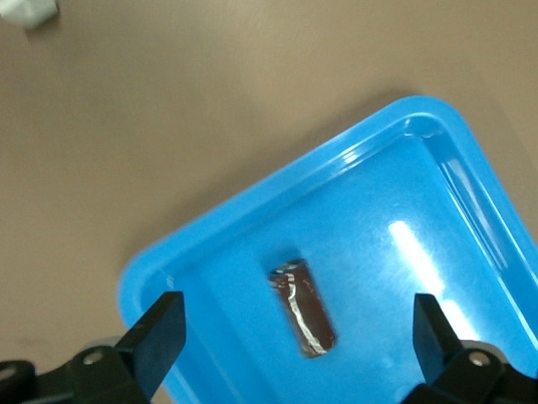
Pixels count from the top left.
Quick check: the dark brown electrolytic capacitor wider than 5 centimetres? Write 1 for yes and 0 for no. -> 0
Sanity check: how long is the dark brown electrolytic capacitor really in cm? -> close to 6.7 centimetres
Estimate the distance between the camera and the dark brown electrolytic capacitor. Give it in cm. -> Somewhere near 26.9 centimetres.
